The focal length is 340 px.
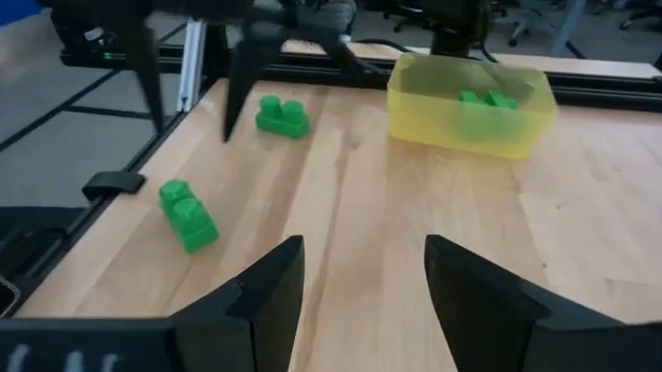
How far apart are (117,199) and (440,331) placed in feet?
1.087

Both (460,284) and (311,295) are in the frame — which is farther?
(311,295)

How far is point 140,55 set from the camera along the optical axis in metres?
0.203

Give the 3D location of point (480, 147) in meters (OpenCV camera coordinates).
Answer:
(0.175, -0.045, 0.401)

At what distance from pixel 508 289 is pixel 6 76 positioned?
2.905 m

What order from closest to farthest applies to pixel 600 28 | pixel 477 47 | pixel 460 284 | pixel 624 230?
pixel 460 284 < pixel 624 230 < pixel 477 47 < pixel 600 28

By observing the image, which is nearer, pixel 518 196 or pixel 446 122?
pixel 518 196

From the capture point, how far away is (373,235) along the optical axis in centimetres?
31.6

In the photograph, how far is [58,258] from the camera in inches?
11.66

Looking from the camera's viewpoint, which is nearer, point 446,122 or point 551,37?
point 446,122

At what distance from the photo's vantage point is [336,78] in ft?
1.745

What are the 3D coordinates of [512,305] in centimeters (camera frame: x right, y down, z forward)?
(3.3, 2.2, 6.2)

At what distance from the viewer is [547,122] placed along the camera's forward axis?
363 millimetres

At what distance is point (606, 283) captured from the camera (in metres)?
0.278

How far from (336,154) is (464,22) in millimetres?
250

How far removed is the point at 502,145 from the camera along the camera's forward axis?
1.283ft

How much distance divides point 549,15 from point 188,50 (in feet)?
9.941

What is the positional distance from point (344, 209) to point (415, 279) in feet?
0.320

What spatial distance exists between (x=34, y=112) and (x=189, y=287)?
226.2 centimetres

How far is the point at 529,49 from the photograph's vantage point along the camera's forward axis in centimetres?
250.8

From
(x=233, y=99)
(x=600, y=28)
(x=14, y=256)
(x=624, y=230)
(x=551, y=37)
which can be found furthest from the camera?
(x=600, y=28)

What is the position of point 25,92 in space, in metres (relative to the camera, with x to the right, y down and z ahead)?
(-1.811, -0.555, 2.018)

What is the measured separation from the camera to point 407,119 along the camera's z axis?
405mm
